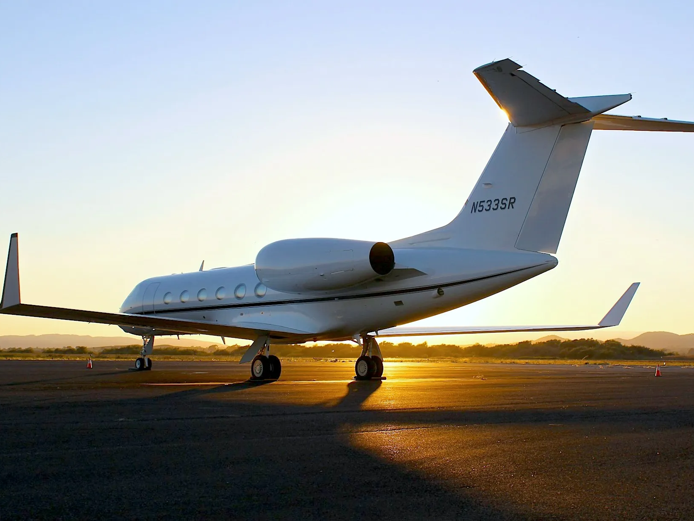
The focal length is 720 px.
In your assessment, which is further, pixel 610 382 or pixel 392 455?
pixel 610 382

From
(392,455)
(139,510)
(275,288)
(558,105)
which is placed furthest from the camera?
(275,288)

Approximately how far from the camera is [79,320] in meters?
16.1

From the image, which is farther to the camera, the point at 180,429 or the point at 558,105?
the point at 558,105

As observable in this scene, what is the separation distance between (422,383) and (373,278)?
2.77m

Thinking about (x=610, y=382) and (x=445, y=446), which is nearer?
(x=445, y=446)

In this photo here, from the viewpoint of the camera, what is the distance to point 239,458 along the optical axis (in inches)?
227

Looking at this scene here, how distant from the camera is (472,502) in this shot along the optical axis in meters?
4.24

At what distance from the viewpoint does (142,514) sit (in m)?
3.96

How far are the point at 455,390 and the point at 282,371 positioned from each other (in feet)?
34.9

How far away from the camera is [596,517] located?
3.89m

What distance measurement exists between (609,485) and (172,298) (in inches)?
770

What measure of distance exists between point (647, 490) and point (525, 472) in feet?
2.88

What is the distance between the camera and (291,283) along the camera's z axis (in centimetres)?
1647

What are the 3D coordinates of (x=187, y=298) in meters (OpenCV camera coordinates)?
(-4.91, 1.16, 22.23)

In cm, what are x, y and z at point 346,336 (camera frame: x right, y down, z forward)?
(-2, 189, 1785)

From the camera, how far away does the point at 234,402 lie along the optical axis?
11046 millimetres

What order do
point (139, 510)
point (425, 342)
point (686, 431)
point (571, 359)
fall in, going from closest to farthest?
point (139, 510) → point (686, 431) → point (571, 359) → point (425, 342)

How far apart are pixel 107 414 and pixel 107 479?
4391 mm

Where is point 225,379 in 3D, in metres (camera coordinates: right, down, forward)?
(-3.14, 3.06, 18.64)

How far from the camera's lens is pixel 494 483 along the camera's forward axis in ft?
15.8

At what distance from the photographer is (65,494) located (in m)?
4.44

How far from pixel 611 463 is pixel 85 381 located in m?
14.1
